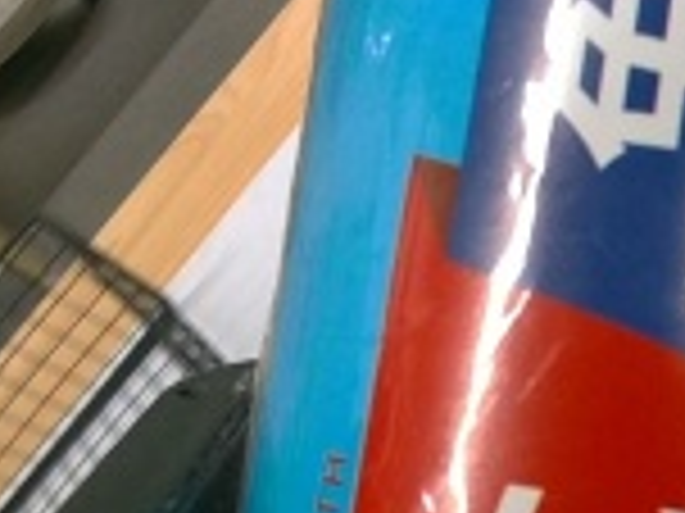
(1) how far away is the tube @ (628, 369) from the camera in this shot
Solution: about 0.060 m
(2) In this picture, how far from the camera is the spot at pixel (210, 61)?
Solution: about 1.555 m
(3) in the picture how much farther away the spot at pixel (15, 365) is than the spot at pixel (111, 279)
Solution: about 0.069 m
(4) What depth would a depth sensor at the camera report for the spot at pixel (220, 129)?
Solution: about 0.511 m
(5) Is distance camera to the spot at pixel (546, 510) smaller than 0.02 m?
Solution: nope
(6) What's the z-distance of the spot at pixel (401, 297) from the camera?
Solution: about 0.068 m
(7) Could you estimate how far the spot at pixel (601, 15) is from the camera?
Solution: about 0.067 m
